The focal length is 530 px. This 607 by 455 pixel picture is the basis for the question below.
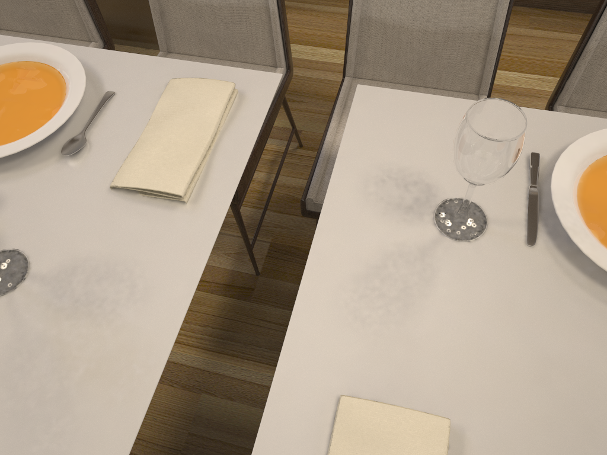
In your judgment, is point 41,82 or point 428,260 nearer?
point 428,260

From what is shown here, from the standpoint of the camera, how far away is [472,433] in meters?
0.66

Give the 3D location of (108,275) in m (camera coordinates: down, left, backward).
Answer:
(0.11, 0.30, -0.81)

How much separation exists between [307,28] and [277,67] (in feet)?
2.96

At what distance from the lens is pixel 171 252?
830mm

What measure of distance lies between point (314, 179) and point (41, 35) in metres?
1.06

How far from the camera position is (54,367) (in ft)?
2.41

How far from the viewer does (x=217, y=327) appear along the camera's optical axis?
1.56 m

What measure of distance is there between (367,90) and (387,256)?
362 mm

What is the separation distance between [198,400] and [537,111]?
3.66 feet

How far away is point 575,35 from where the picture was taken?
220 cm

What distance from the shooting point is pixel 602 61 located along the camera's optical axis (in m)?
1.25

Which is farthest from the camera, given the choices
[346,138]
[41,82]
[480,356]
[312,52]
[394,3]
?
[312,52]

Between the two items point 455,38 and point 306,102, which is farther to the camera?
point 306,102

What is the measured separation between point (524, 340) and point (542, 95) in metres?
1.56

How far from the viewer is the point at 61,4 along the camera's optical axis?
1.54m

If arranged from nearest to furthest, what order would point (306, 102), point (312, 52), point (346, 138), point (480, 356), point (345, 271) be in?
point (480, 356) < point (345, 271) < point (346, 138) < point (306, 102) < point (312, 52)

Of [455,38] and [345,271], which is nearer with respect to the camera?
[345,271]

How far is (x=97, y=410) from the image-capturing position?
698 mm

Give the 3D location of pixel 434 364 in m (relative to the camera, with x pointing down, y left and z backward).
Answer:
(0.22, -0.18, -0.71)

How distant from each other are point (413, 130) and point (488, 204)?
19 cm

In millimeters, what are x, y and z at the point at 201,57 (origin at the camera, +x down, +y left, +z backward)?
(-437, 301, -1554)

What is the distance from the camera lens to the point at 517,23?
2.27m
